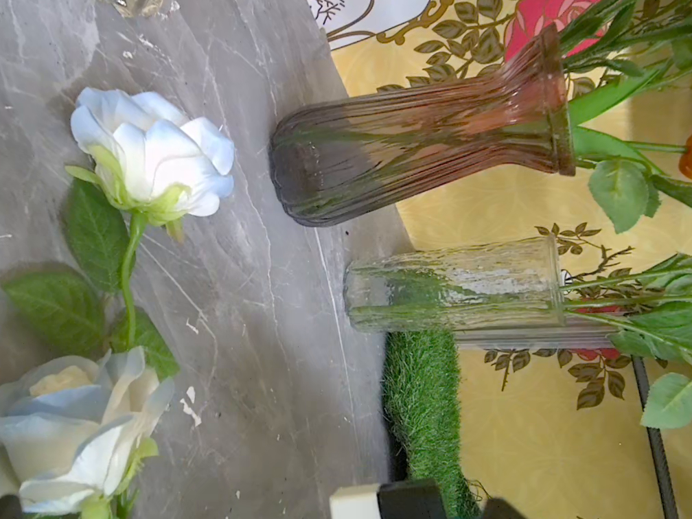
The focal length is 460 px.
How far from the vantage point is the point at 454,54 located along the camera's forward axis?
1.954 ft

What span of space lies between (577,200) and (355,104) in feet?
1.548

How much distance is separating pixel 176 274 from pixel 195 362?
5.5 cm

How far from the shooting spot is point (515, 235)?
2.659 ft

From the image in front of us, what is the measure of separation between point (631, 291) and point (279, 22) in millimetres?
409

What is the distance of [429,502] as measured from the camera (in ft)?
0.631

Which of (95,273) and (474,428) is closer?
(95,273)

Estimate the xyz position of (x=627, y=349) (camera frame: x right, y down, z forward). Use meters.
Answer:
(0.246, 0.077, 0.485)

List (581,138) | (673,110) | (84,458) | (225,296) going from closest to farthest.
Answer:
(84,458)
(225,296)
(581,138)
(673,110)

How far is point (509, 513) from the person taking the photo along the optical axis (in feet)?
0.311

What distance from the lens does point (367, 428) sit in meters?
0.531

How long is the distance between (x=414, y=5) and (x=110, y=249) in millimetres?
469

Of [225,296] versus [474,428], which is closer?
[225,296]

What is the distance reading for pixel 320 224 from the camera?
1.434 ft

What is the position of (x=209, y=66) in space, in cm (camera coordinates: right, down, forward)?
(-10.5, -13.8, 33.8)

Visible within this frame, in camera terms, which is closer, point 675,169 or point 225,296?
point 225,296

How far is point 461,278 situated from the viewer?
0.476m

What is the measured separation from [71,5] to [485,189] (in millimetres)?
627

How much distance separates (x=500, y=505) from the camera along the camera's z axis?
0.320ft

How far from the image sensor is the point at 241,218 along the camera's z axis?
0.355 m

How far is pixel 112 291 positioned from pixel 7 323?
5.5cm

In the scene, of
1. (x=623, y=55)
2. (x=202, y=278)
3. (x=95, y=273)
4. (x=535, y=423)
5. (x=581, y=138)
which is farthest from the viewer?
(x=535, y=423)

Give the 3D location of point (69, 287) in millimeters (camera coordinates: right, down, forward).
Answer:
(-134, 13, 201)
